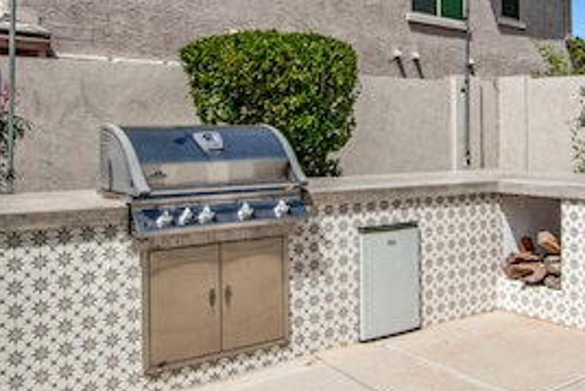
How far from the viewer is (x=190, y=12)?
11441 millimetres

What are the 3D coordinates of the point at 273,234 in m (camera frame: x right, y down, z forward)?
(-0.12, 0.30, 5.77)

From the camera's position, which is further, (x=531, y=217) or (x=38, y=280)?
(x=531, y=217)

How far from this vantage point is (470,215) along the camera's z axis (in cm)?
706

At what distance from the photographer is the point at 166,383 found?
5.61 meters

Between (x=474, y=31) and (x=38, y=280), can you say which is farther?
(x=474, y=31)

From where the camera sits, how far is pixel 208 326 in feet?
18.5

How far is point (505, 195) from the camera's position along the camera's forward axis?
723 cm

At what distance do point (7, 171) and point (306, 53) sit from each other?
150 inches

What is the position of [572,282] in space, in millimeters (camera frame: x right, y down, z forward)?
(2717, 853, 6526)

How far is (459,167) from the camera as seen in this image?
40.6 ft

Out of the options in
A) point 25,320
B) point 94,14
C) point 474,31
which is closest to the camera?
point 25,320

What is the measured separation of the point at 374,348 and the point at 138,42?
667 centimetres

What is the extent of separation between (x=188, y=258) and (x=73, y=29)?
19.9 feet

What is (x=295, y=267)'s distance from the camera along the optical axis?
6.03m

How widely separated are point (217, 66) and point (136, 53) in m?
2.40

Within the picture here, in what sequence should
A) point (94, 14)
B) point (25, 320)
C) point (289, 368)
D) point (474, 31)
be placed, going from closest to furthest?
point (25, 320), point (289, 368), point (94, 14), point (474, 31)

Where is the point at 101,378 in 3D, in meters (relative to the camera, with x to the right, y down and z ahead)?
(-1.29, 1.26, 5.36)

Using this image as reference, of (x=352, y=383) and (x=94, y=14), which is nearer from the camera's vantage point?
(x=352, y=383)

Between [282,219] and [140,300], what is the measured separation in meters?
1.17

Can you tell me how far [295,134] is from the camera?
902cm

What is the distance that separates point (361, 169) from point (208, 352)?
6.09 meters

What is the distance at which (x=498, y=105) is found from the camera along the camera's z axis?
12.6 m
